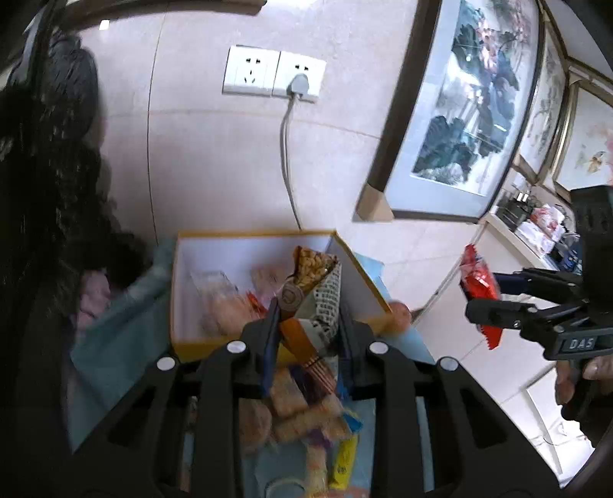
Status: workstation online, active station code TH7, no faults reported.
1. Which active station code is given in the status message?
The active station code is TH7.
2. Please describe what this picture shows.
A black robotic gripper holds a crumpled snack bag in front of an open box on a cloth-covered table with assorted items, while a second gripper at the right holds a red package.
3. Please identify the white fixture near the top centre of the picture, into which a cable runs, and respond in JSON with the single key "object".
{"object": "electrical wall socket"}
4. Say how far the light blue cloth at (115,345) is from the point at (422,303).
about 53.2 inches
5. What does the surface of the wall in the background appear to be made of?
The wall appears to be covered with pale, glossy tiles.
